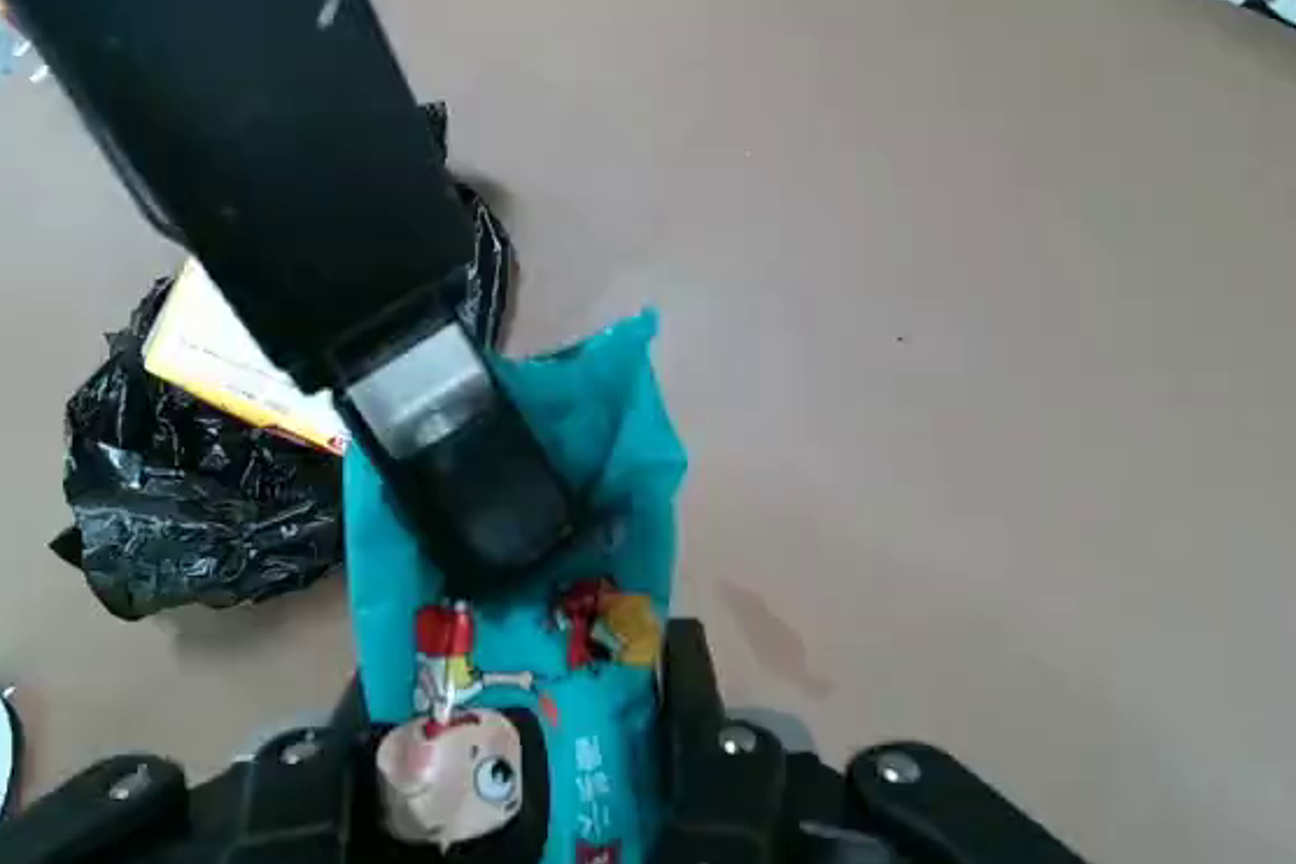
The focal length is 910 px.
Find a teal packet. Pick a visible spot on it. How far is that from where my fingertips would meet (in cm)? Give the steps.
Where the fingertips would meet: at (548, 655), depth ~ 15.6 cm
Teal packet: at (513, 702), depth ~ 12.7 cm
Ahead = object depth - fingertip depth = 12.7 - 15.6 = -2.9 cm
Right of the fingertips ~ -0.3 cm
Down from the fingertips ~ -0.3 cm
Total distance = sqrt(ahead**2 + right**2 + down**2) = sqrt((-2.9)**2 + (-0.3)**2 + (-0.3)**2) = 2.9 cm
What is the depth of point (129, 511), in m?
0.616
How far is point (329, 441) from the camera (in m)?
0.581
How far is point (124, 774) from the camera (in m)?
0.106
